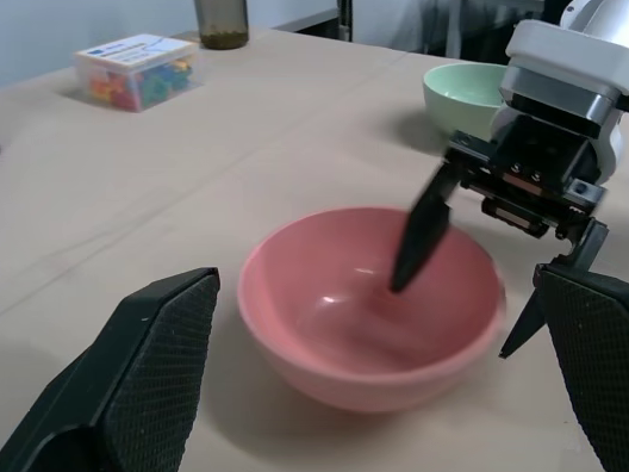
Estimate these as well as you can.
**Question:** Along the viewing direction, how far away is the surface at (363, 287)? Reply in plain English.
**Answer:** 0.29 m.

**Question:** am i right that the surface at (292, 365) is further from camera than the surface at (144, 446)
(Y/N)
**Answer:** Y

**Question:** Please determine how far apart the surface at (307, 222) and the surface at (105, 379) are. Reply in plain English.
**Answer:** Roughly 0.22 m.

**Question:** How much distance separates the camera from the surface at (512, 465)? Reply in plain English.
**Answer:** Looks like 0.21 m.

**Question:** Work out how far the surface at (363, 287) is from the surface at (598, 70). Reply in plain English.
**Answer:** Roughly 0.17 m.

**Question:** Depth reading at the surface at (307, 222)? Reply in plain English.
**Answer:** I'd estimate 0.28 m.

**Question:** Compute the depth of the surface at (598, 70) in camera coordinates. Reply in plain English.
**Answer:** Approximately 0.17 m.

